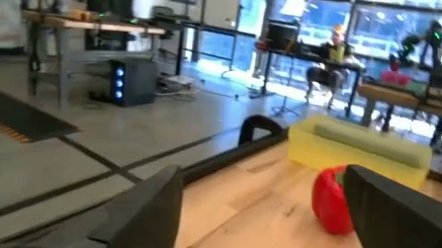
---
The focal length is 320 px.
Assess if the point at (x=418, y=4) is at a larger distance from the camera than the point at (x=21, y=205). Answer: Yes.
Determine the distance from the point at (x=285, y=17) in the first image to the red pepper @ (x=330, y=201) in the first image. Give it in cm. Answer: 437 cm.
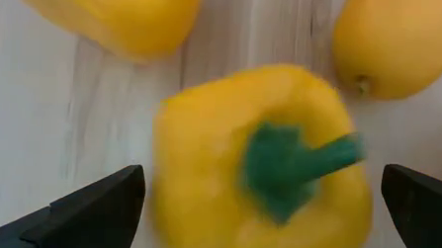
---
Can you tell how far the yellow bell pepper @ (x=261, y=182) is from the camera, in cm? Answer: 9 cm.
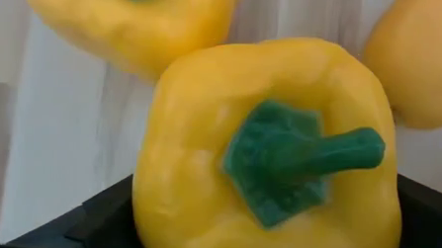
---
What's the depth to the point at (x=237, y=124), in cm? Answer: 7 cm.
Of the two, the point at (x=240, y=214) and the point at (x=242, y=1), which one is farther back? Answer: The point at (x=242, y=1).
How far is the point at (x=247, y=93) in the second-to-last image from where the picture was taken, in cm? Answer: 10 cm.
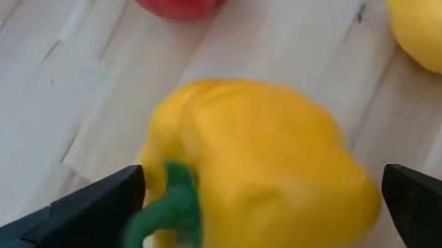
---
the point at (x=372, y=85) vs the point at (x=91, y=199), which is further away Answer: The point at (x=372, y=85).
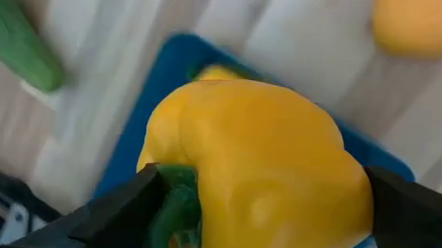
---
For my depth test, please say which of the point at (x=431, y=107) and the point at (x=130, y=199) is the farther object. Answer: The point at (x=431, y=107).
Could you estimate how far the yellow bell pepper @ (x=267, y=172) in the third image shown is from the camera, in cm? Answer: 7 cm.
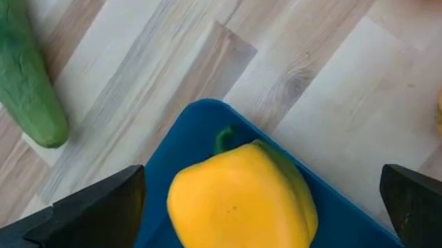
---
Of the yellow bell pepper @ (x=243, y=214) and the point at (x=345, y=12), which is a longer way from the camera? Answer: The point at (x=345, y=12).
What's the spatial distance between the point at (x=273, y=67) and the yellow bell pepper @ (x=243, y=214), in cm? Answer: 11 cm.
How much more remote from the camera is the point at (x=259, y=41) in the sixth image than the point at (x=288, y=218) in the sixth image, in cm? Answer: 7 cm.
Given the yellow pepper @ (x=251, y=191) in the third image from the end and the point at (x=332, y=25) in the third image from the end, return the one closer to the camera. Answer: The yellow pepper @ (x=251, y=191) in the third image from the end.
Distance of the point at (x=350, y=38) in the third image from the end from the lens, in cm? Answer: 17 cm.
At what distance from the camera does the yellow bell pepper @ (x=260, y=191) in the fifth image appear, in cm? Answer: 8 cm.
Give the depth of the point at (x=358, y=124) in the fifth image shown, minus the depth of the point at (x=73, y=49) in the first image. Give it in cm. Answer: -321 cm.
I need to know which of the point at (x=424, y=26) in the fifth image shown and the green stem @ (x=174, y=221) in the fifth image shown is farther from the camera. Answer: The point at (x=424, y=26) in the fifth image shown.
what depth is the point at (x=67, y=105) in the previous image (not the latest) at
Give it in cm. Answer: 32 cm.
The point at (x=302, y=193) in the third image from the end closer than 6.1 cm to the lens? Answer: No.
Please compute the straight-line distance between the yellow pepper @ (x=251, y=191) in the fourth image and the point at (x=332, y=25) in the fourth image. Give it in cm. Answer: 13 cm.
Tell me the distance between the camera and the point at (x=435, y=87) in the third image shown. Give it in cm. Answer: 12 cm.
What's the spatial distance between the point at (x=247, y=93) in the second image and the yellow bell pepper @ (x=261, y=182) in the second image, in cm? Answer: 3 cm.
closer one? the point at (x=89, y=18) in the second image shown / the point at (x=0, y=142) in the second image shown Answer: The point at (x=89, y=18) in the second image shown.
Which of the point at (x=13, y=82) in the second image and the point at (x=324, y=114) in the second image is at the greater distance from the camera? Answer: The point at (x=13, y=82) in the second image.
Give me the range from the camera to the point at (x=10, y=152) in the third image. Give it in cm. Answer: 17 cm.
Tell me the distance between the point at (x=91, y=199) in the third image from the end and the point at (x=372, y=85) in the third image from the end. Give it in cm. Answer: 14 cm.
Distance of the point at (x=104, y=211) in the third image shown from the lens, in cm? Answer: 7 cm.
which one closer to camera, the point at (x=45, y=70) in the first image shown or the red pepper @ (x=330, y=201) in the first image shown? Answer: The red pepper @ (x=330, y=201) in the first image shown.
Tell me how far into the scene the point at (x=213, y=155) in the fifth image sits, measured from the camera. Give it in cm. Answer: 9 cm.
